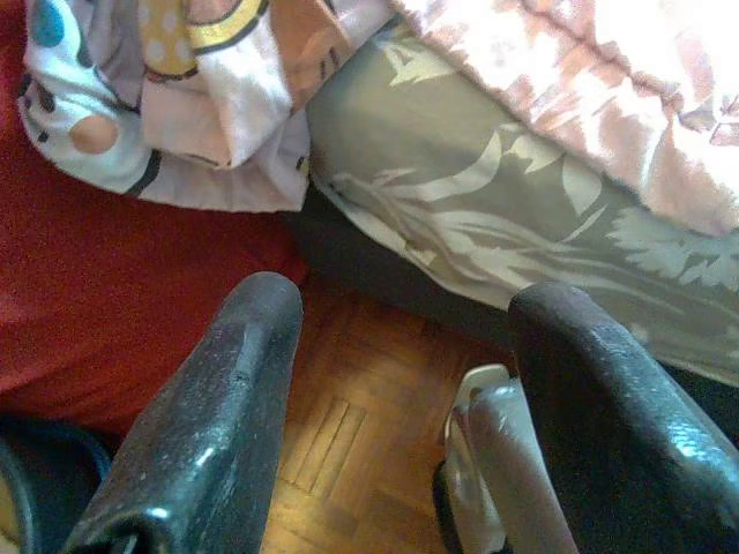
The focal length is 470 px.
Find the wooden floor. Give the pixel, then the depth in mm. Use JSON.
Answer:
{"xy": [346, 427], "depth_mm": 650}

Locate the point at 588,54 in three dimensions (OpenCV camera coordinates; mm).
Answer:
(130, -130, 273)

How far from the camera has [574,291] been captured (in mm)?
94

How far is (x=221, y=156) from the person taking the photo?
1.028ft

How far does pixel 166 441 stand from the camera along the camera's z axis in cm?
5.6

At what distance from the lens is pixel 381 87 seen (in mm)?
319

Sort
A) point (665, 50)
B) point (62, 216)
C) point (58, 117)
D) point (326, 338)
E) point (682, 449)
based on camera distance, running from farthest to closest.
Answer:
1. point (326, 338)
2. point (62, 216)
3. point (58, 117)
4. point (665, 50)
5. point (682, 449)

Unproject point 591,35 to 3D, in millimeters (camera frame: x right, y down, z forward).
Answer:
(131, -141, 271)

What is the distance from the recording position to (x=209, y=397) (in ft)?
0.198

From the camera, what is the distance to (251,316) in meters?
0.078

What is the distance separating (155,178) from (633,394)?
37.8 centimetres

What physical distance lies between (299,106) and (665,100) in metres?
0.221

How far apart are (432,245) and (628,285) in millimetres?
160

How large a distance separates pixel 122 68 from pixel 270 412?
1.119ft

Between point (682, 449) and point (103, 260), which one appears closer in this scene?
point (682, 449)

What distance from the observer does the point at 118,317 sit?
477 millimetres

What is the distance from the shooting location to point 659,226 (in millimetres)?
290

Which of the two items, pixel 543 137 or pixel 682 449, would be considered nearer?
pixel 682 449
